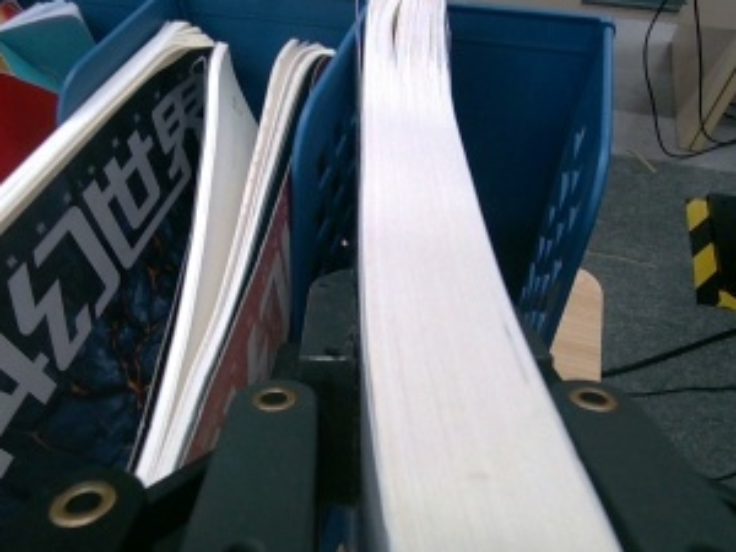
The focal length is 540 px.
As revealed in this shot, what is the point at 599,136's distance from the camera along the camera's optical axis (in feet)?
0.482

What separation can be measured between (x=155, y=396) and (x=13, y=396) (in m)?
0.076

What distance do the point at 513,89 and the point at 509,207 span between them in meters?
0.061

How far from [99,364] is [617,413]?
176 millimetres

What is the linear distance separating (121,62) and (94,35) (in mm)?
63

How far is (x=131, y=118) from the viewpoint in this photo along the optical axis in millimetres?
183

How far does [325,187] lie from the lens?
18.4 cm

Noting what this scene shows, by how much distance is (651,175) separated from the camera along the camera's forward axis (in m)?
1.383

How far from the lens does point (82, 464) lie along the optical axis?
0.184m

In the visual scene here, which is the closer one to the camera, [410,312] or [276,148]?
[410,312]

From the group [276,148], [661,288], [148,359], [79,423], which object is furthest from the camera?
[661,288]

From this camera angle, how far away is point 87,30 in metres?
0.221

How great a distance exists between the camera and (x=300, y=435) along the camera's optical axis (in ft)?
0.221

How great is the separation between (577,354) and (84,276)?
1.155ft

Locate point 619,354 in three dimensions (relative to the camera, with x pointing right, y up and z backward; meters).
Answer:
(0.506, -0.158, -1.081)

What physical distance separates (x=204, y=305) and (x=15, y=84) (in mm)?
169

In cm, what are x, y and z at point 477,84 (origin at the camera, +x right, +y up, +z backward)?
(4.3, 7.5, -21.0)

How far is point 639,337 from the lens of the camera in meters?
1.103

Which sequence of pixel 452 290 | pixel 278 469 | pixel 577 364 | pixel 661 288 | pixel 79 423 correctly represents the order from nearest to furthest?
pixel 278 469 < pixel 452 290 < pixel 79 423 < pixel 577 364 < pixel 661 288

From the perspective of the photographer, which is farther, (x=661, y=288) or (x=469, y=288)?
(x=661, y=288)

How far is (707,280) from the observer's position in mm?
1177

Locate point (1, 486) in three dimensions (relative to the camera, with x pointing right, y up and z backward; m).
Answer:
(-0.107, -0.062, -0.151)

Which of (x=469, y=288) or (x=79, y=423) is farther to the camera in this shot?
(x=79, y=423)
